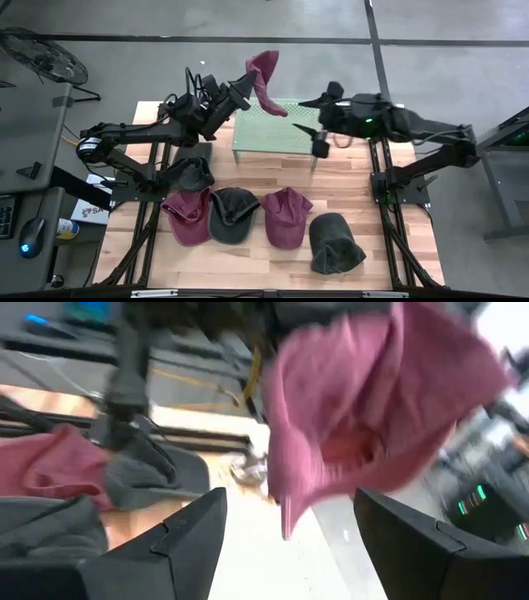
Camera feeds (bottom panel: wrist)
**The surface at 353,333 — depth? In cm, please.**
16.7

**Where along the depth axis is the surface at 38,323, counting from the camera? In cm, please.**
75.9

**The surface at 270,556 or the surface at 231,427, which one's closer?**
surface at 270,556

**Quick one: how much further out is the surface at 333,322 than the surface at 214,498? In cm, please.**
8.4

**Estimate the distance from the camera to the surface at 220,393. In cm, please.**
280.3

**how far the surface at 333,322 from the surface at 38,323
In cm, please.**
95.4

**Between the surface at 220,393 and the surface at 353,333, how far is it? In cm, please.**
274.7

